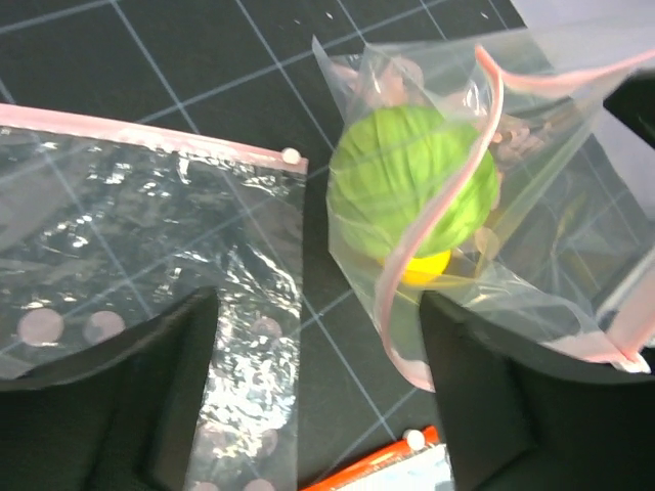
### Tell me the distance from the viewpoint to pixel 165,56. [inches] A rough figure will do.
The depth is 14 inches.

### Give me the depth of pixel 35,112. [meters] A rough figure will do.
That's 0.30 meters.

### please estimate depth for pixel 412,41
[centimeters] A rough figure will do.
Approximately 45 centimeters.

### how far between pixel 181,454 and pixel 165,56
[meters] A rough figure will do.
Roughly 0.34 meters.

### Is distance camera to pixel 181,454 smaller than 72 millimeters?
Nope

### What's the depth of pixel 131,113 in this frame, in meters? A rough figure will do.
It's roughly 0.33 meters from the lens.

